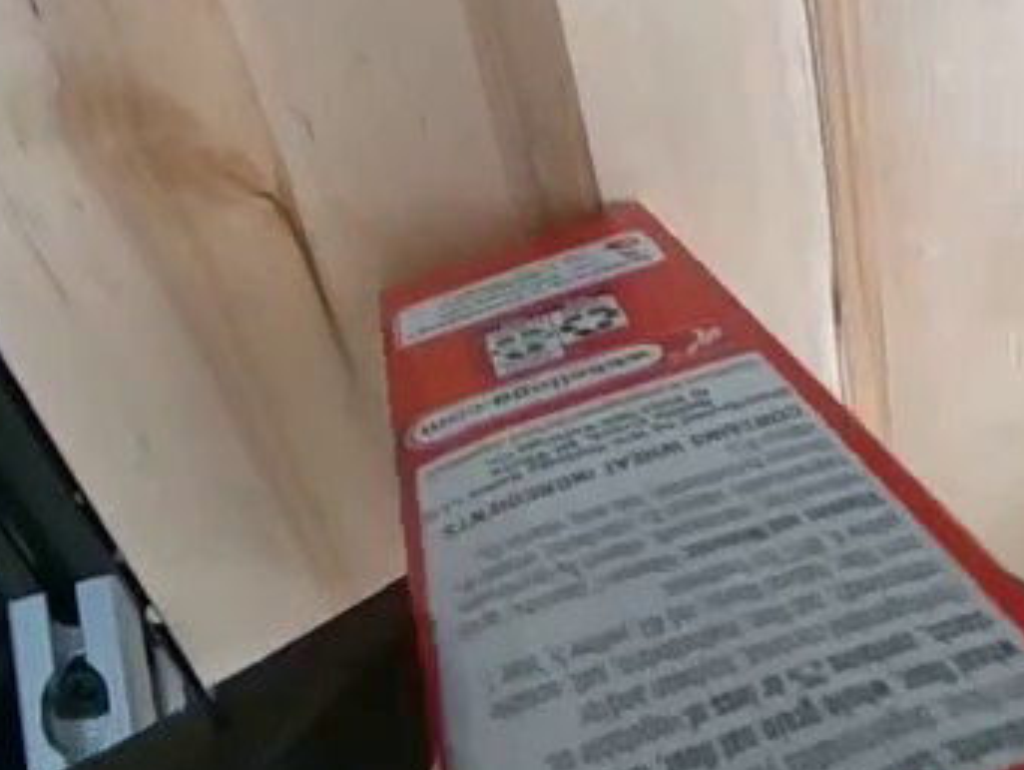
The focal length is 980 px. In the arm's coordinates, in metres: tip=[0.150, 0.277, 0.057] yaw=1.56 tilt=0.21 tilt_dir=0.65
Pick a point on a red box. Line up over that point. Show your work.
Red box: at (812, 768)
Spot straight below the gripper: (631, 351)
Gap right in the picture: about -0.004 m
Gap up in the picture: about 0.021 m (as if seen from straight overhead; perspective puts the point's pixel below the landing spot)
Picture right, in the arm's axes = (cos(yaw), sin(yaw)) = (cos(1.56), sin(1.56)) = (0.011, 1.000)
Picture up, in the arm's axes = (-sin(yaw), cos(yaw)) = (-1.000, 0.011)
Move = gap right * picture right + gap up * picture up = -0.004 * (0.011, 1.000) + 0.021 * (-1.000, 0.011) = (-0.021, -0.004) m
Goal = tip + move = (0.150, 0.277) + (-0.021, -0.004) = (0.129, 0.273) m
Distance to move = sqrt((-0.021)^2 + (-0.004)^2) = 0.021 m
Lined up before the move (within 0.02 m)? 0.021 >= 0.02, so no
